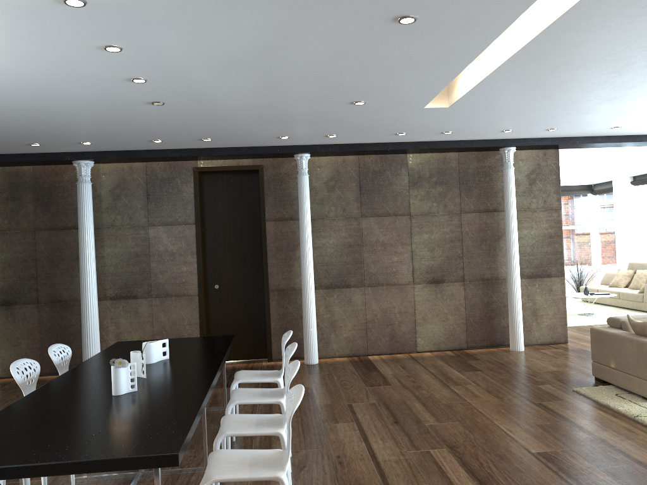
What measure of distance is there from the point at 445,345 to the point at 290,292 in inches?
93.6

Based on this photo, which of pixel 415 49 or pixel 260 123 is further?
pixel 260 123

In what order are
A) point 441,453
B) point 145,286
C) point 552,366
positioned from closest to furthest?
point 441,453
point 552,366
point 145,286

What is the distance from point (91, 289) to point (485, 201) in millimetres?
5663

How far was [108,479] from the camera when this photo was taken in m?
4.05

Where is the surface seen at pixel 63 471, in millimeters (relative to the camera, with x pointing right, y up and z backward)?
(-1127, -993, -2428)

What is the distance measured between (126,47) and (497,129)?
192 inches

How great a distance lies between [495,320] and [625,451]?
4.13 metres

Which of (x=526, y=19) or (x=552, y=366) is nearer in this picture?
(x=526, y=19)

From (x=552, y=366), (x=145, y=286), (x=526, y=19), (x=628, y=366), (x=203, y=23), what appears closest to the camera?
(x=203, y=23)

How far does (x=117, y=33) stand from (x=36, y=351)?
5.70 metres

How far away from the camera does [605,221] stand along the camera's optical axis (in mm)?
15344

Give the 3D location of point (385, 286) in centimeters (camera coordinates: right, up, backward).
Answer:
(90, -64, -811)

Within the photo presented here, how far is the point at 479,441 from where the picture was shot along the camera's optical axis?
4480 mm

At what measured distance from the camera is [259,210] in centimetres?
820

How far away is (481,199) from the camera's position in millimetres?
8235

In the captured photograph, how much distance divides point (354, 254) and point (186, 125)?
3.11 meters

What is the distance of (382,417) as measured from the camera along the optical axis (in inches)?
204

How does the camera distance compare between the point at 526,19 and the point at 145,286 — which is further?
the point at 145,286

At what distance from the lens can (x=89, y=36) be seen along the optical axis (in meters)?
3.52

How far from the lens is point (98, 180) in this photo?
306 inches

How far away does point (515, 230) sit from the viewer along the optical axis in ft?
26.1

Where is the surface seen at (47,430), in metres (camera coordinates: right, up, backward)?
(-1.42, -0.97, -2.89)
